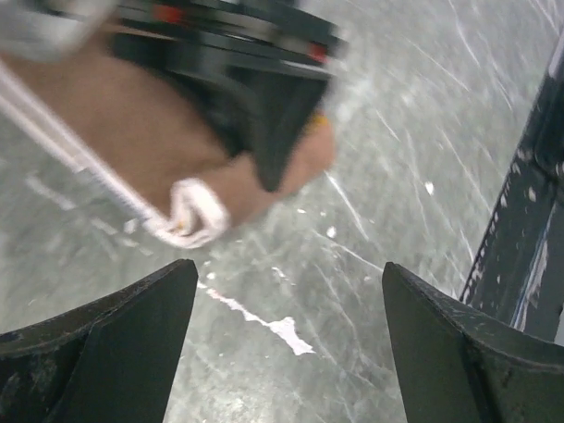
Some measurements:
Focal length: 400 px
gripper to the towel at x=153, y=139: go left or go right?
My answer: left.
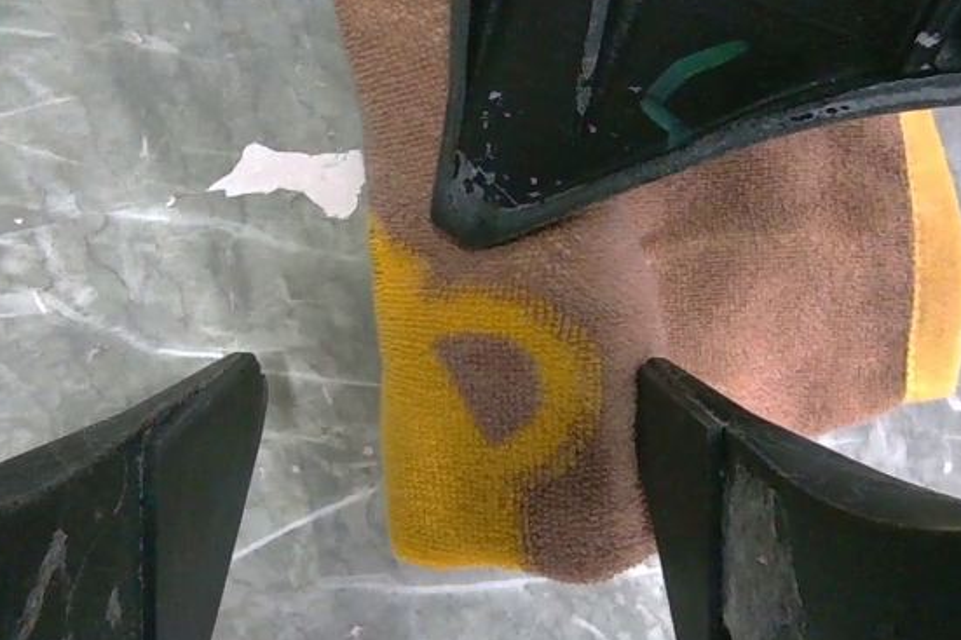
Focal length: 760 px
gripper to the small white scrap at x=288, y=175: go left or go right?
My answer: left.
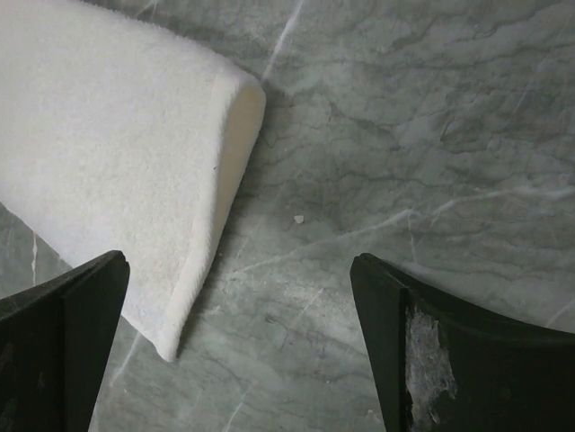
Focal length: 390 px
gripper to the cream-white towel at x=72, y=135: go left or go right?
My answer: left.
